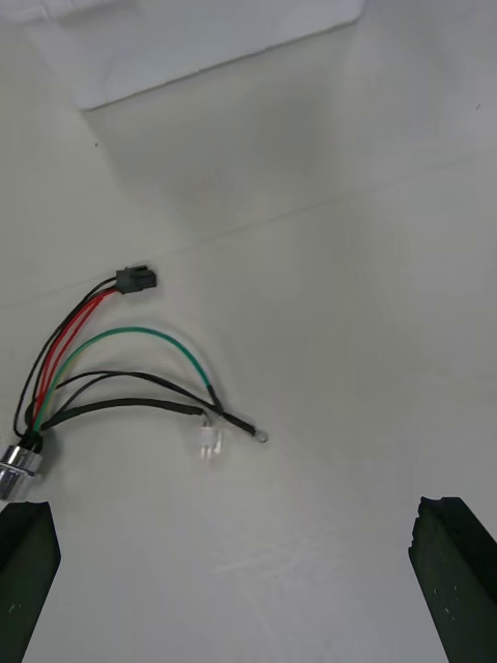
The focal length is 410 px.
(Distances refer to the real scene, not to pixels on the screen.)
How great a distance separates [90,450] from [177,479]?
0.06 meters

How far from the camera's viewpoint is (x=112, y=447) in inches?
10.04

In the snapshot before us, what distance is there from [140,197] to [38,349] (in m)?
0.13

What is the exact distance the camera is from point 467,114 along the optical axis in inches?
11.19

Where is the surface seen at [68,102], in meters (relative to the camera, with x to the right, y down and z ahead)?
(-0.137, -0.177, 0.312)

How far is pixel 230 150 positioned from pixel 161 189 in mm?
57

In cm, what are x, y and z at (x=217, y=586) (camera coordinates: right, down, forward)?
(-1.6, 14.8, 23.2)

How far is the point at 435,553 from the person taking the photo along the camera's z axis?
0.09 m

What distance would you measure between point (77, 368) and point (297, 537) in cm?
17.4

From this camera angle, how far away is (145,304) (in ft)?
0.90

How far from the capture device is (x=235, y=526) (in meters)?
0.24

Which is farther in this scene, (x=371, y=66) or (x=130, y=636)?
(x=371, y=66)

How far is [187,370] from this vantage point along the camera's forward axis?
0.858ft

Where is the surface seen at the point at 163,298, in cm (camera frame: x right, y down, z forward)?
(-5.5, -2.1, 27.3)

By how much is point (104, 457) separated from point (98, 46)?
26.8cm

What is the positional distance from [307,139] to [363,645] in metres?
0.32

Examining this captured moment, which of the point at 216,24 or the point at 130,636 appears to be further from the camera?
the point at 216,24

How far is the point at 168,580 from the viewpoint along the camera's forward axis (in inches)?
9.26

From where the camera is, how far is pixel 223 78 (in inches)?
12.05

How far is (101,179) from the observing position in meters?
0.29
